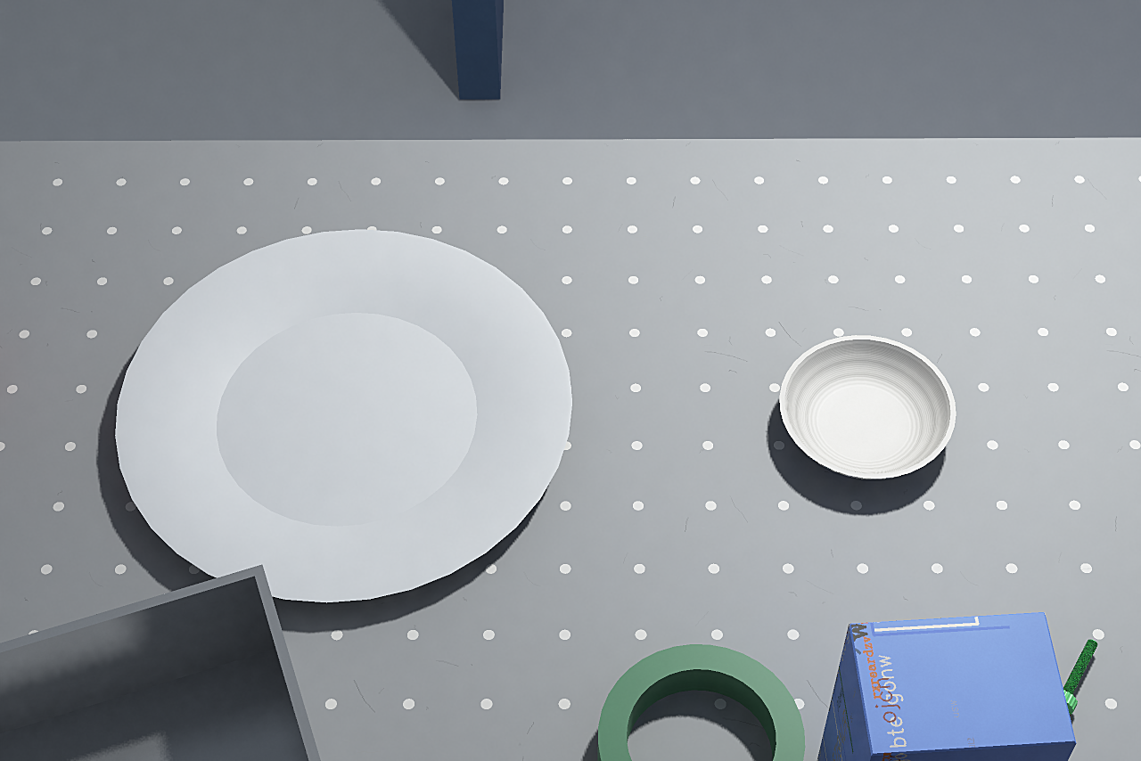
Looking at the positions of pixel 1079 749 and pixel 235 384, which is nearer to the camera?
pixel 1079 749

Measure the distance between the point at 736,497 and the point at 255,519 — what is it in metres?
0.272

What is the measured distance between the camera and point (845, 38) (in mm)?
2446

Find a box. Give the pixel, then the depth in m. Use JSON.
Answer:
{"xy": [948, 692], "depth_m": 0.832}

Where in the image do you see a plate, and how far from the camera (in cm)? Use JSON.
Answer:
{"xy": [344, 414], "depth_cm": 109.7}

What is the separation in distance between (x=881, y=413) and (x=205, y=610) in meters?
0.405

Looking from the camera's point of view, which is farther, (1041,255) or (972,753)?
(1041,255)

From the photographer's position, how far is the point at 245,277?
1145mm

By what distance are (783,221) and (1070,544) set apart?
278mm

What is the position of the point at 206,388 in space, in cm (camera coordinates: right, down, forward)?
(-21.4, 0.4, 110.5)

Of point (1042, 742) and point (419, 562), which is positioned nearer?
point (1042, 742)

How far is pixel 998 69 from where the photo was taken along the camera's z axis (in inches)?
94.95

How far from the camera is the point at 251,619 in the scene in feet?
3.205

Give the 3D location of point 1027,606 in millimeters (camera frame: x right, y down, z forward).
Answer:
(249, 123, 1023)

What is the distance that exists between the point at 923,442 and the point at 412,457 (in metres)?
0.293

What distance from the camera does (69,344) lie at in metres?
1.134

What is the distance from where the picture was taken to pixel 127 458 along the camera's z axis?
1065 mm

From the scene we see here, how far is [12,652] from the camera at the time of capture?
36.41 inches

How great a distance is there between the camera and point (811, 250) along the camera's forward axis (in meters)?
1.172
